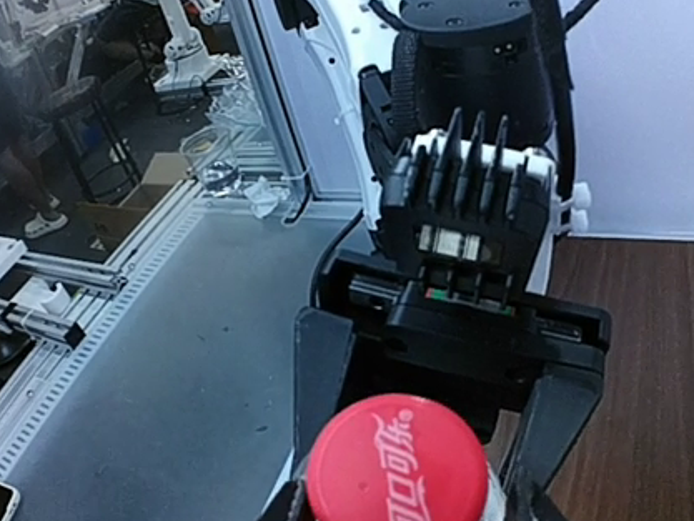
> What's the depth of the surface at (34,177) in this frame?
About 261.9 centimetres.
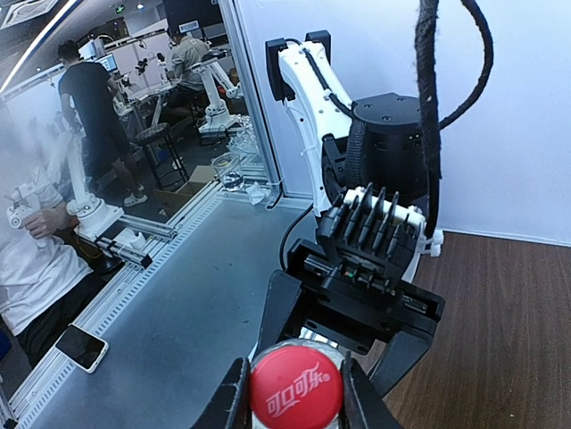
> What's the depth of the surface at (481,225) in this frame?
About 58.1 centimetres.
